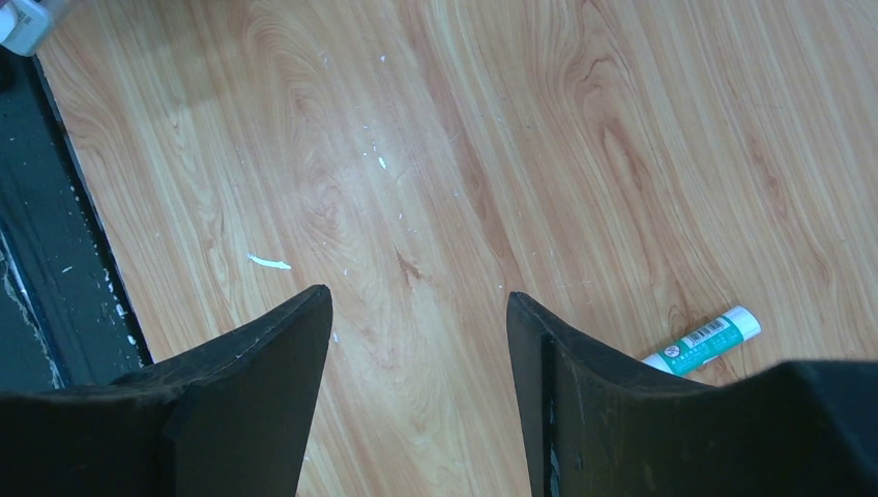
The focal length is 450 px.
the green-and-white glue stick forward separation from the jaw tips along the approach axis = 5.3 centimeters
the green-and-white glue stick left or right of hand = right
